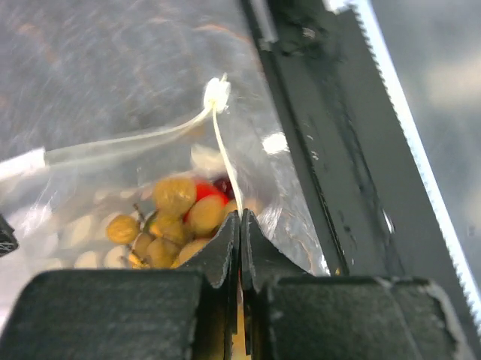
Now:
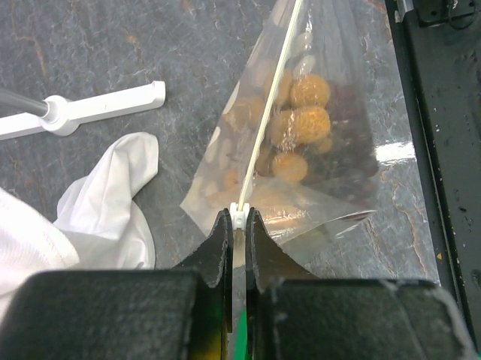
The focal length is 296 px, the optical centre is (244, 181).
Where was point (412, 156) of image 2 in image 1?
[298, 184]
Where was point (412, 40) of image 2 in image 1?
[280, 70]
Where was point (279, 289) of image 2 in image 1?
on the gripper
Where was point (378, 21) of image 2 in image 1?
[245, 54]
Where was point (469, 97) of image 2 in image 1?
[337, 121]
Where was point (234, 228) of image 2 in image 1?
moved
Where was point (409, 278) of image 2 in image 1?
on the gripper
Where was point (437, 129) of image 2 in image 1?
[314, 156]
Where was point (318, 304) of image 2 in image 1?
on the gripper
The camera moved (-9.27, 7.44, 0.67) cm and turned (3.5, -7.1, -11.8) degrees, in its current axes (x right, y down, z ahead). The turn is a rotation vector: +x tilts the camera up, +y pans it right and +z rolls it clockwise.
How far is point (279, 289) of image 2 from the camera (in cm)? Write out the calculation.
Match in image 1: it moves with the camera, so can't triangulate
Depth ≈ 3.6 cm
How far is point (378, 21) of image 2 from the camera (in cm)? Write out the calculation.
Match in image 1: (245, 54)
Lens distortion: small
Without the rotation = (245, 54) rotated by (-3.5, 7.1, 11.8) degrees = (305, 80)
Shift in x = 305 − 378 = -73 px
Pixels from centre = 305 − 244 = 61 px
Depth = (focal length × move right − pixels from centre × move ahead) / shift = (296 × (-9.27) − 61 × 0.67) / (-73) = (-2743.92 − 40.87) / (-73) = -2784.79 / (-73) = 38.1 cm
